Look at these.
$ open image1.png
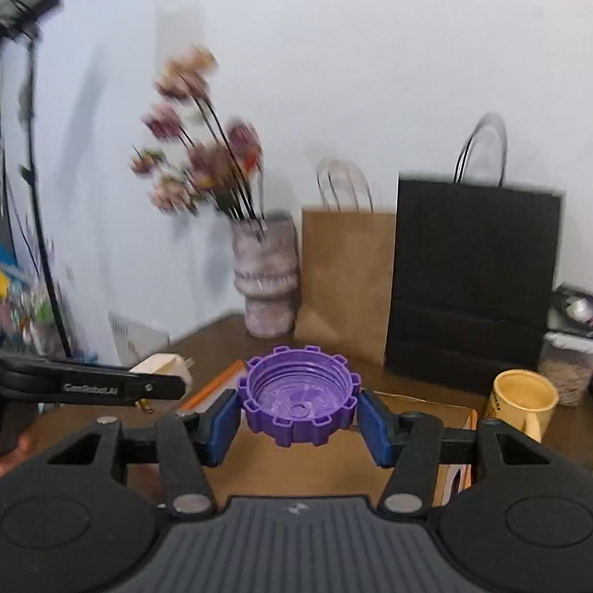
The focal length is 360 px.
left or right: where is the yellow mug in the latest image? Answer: Right.
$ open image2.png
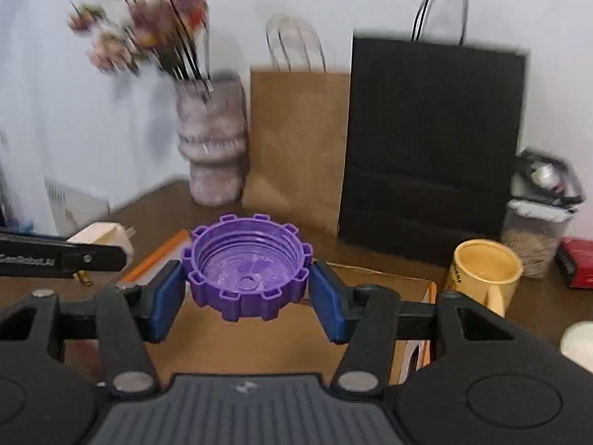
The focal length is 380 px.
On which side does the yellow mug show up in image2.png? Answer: Right.
